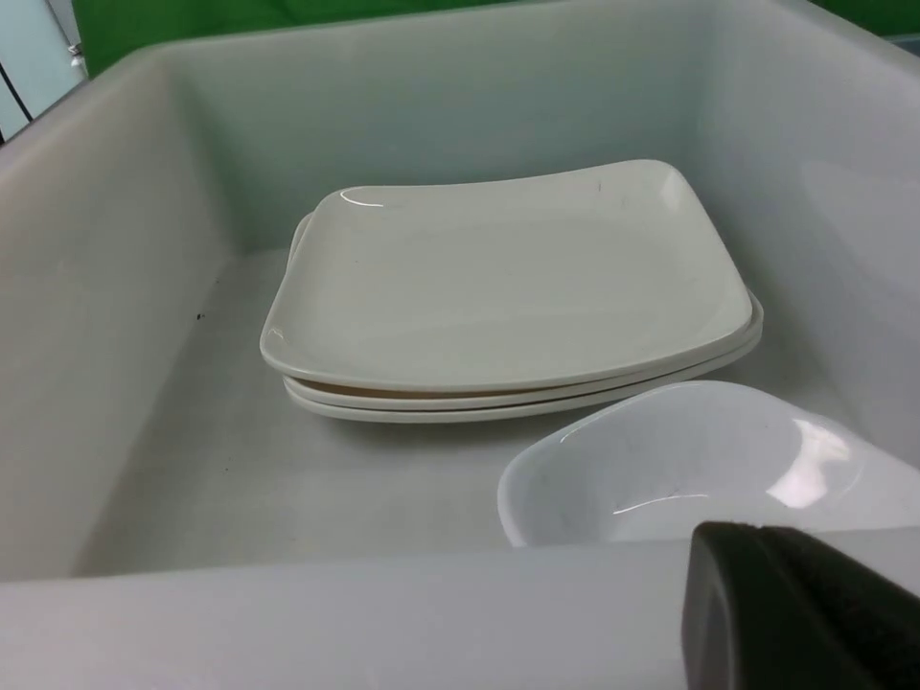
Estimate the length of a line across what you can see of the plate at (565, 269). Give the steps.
True size ≈ 23.8 cm
Opposite edges: (272, 305), (731, 260)
Size in the image = sqrt((731 - 272)^2 + (305 - 260)^2) = 461 px
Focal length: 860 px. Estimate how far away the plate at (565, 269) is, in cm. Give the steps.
Depth = focal length * true size / size in the image = 860 * 23.8 / 461 = 44.4 cm
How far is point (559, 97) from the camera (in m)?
0.558
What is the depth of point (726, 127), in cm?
53.0
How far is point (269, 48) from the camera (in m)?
0.545
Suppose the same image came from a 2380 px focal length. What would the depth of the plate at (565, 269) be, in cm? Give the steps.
Depth = focal length * true size / size in the image = 2380 * 23.8 / 461 = 122.9 cm
